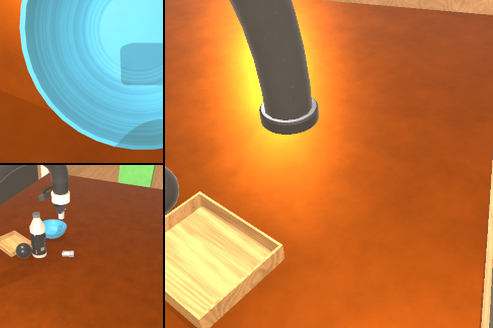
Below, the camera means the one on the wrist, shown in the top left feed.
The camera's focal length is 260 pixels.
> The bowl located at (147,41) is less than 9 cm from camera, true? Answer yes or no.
no
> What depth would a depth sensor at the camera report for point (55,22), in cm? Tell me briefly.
Somewhere near 17 cm.
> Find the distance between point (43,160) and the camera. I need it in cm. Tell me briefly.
It's 23 cm away.
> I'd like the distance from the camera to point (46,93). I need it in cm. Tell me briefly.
I'd say 16 cm.
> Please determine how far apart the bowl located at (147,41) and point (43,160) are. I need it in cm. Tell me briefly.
Looks like 13 cm.
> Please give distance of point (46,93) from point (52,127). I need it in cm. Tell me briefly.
Approximately 7 cm.
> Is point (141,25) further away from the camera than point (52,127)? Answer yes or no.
no
